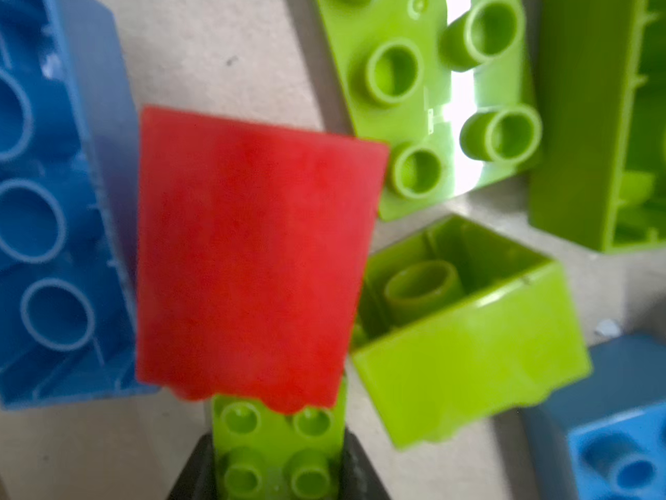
### Is it the lime green lego at (275,473) or the red lego at (251,256) that's closer to the camera?
The red lego is nearer.

### is the point at (597,363) further away than 40 millimeters from cam
yes

### Which is closer: the point at (204,334), the point at (341,436)?
It's the point at (204,334).

### Next: the point at (168,17) or the point at (524,232), which is closer to the camera?
The point at (168,17), by the look of it.

### Who's farther from the camera here, the point at (572,11) or the point at (19,484)?
The point at (19,484) is farther.

### I'd like to know the distance between the red lego at (251,256) and the lime green lego at (275,473).
roughly 56 millimeters

